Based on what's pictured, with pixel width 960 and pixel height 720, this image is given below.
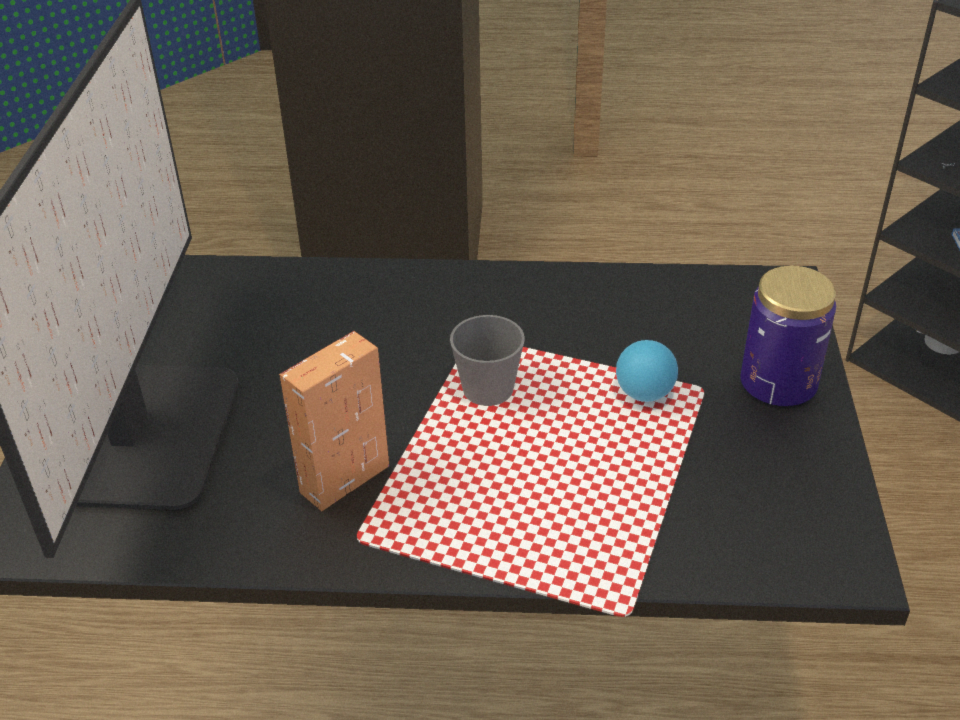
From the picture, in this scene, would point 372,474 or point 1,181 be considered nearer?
point 372,474

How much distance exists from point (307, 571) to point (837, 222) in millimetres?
2295

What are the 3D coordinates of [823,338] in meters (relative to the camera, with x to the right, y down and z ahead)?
(0.373, -0.023, 1.283)

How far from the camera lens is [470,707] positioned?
2.020m

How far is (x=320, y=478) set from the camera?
1.205 metres

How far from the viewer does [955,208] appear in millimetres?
2518

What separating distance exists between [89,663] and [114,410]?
1.063 metres

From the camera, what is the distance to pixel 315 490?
1.218m

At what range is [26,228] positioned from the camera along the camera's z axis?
0.997m

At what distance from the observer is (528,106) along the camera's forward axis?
3596 mm

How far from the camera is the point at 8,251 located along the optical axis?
96.6cm

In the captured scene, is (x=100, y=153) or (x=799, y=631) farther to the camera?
(x=799, y=631)

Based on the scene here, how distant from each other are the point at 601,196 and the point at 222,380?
1997mm

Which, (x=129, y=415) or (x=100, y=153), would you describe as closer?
(x=100, y=153)

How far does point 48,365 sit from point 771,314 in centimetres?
73.3

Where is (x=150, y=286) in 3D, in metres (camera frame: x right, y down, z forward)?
(-0.365, -0.081, 1.308)

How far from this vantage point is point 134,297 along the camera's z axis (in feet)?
4.131
